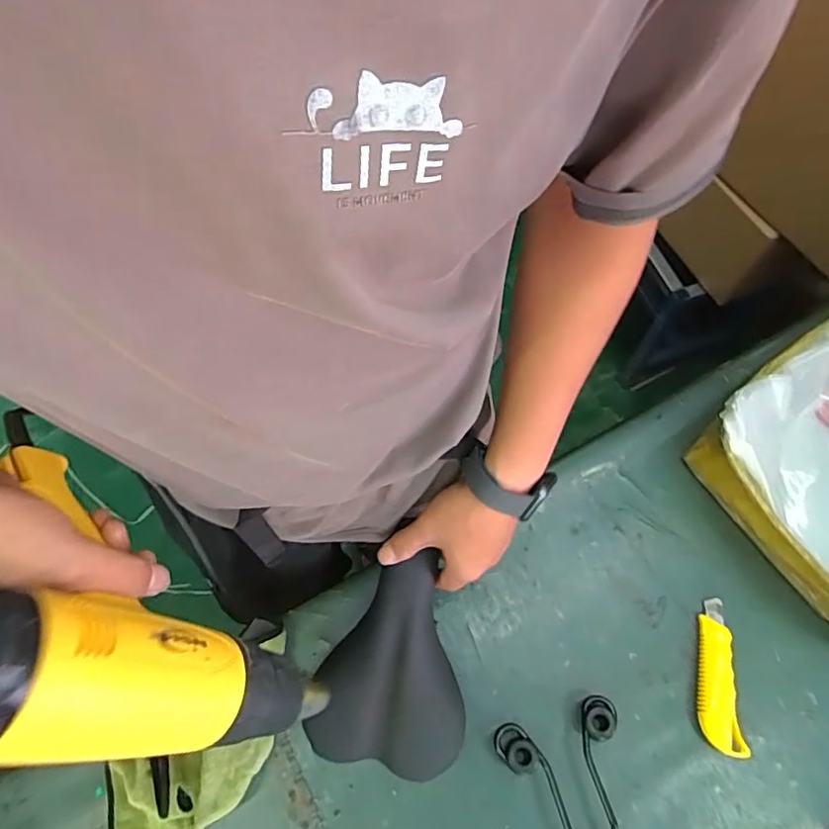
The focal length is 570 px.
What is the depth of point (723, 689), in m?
0.59
